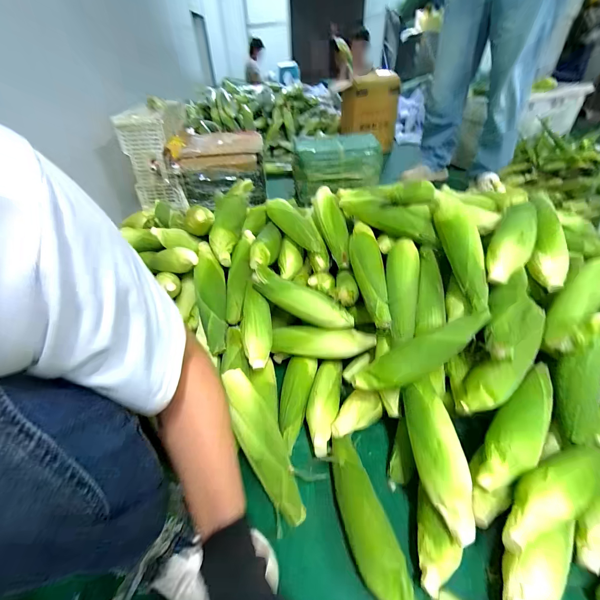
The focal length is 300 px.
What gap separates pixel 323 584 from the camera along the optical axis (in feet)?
1.425

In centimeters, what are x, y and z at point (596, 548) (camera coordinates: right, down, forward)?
(41.2, 34.6, 42.4)

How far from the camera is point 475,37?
1.246 metres

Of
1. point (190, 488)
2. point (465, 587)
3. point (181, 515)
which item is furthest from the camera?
point (465, 587)

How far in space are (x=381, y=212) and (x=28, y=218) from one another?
0.629 meters

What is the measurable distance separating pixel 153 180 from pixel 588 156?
200.7 centimetres

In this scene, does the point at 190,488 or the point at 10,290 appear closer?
the point at 10,290

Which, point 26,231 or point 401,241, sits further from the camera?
point 401,241

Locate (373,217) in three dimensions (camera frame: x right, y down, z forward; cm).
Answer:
(16.3, -18.4, 68.1)

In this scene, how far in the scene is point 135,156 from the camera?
3.740 feet

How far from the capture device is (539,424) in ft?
1.565

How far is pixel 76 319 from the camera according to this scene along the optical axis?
6.31 inches

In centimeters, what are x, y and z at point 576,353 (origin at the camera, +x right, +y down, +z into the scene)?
(45.7, 8.8, 50.4)

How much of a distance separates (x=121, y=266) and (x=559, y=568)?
622 mm

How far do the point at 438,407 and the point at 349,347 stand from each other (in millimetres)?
190

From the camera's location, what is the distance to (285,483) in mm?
489

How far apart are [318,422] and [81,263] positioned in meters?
0.505

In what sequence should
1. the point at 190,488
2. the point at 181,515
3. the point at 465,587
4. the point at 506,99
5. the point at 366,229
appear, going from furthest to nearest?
the point at 506,99
the point at 366,229
the point at 465,587
the point at 181,515
the point at 190,488

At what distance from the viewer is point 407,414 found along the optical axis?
1.724 ft

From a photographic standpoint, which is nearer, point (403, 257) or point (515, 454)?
point (515, 454)

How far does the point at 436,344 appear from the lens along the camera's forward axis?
0.520 metres

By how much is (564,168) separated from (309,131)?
56.07 inches

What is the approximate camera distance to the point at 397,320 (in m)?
0.600
